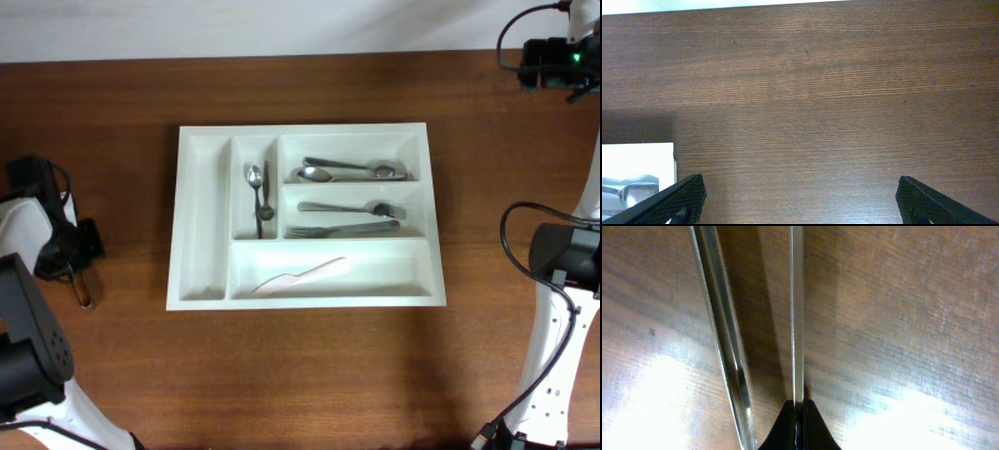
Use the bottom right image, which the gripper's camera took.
The depth at the thin metal utensil near <796, 319> is 8cm.
Relative to the camera, pixel <674, 242> sits at a depth of 8cm.
Along the camera's viewing axis, pixel <721, 243> is 8cm out.
Pixel <717, 257> lies at roughly 8cm from the camera.
The picture puts pixel <689, 407> at a depth of 10cm.
